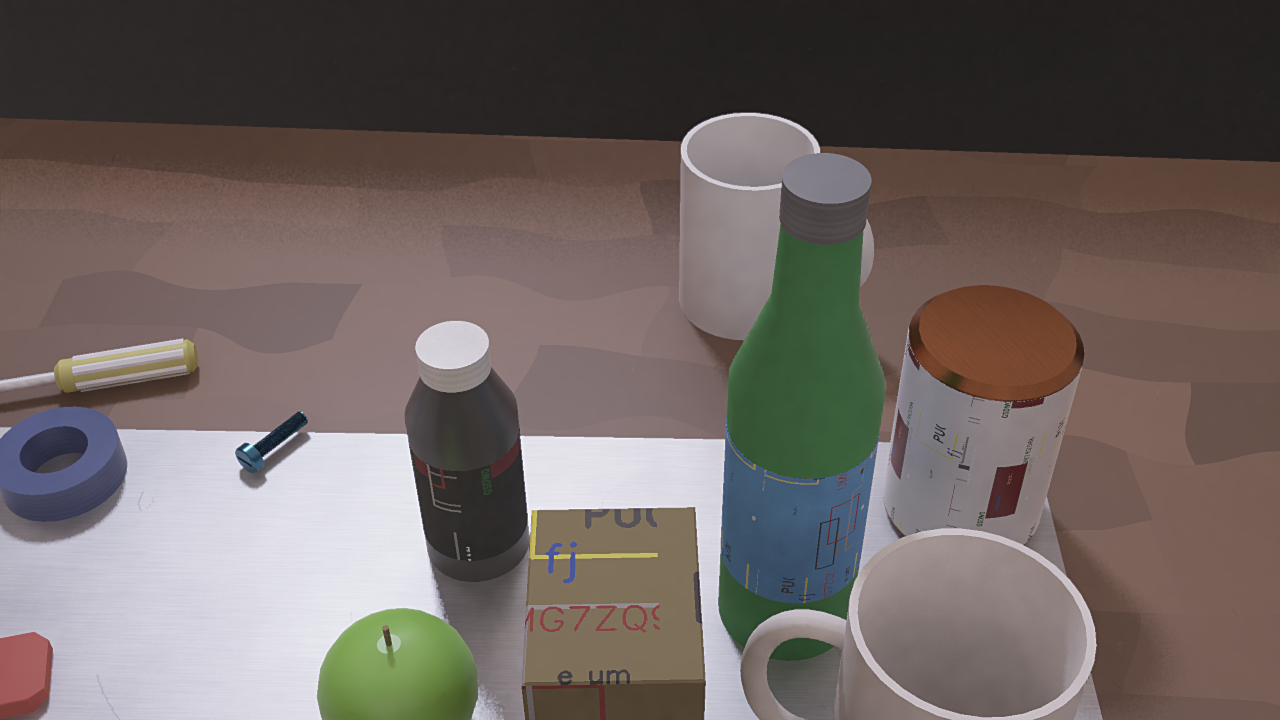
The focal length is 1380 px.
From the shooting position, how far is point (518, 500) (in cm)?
61.7

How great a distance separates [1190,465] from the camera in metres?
0.684

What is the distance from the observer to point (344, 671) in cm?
53.2

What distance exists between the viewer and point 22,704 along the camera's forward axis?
0.577m

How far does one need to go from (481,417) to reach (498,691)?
118mm

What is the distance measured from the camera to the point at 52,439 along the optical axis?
68.7 centimetres

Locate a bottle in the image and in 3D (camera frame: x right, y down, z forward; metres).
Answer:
(466, 456), at (-0.073, 0.040, 0.578)

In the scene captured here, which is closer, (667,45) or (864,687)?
(864,687)

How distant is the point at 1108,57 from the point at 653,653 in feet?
2.477

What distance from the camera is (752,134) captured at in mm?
749

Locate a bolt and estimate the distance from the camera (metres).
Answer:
(268, 443), 0.686 metres

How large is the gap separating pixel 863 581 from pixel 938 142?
2.235 ft

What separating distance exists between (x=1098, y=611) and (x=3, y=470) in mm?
515

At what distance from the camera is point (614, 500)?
2.195ft

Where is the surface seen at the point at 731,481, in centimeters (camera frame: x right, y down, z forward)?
(3.6, 4.8, 55.0)

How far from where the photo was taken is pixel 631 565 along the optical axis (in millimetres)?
479

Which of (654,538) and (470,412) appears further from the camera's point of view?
(470,412)

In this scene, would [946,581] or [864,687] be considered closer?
[864,687]

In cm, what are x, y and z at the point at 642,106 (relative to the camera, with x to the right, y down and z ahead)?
(0.2, -20.1, 109.8)
